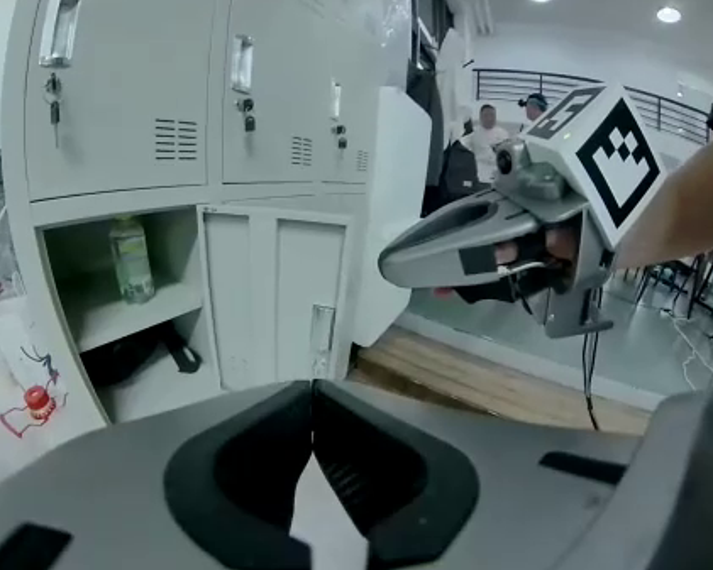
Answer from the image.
What's the z-distance of pixel [212, 389] from the camera?
548 millimeters from the camera.
What's the distance to the bottle from the camera position? Answer 'none' if you can't see it.
That's 373 millimeters.
Find the distance between pixel [412, 156] and the camera.
Estimated at 1011 millimeters.
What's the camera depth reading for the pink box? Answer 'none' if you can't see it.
none
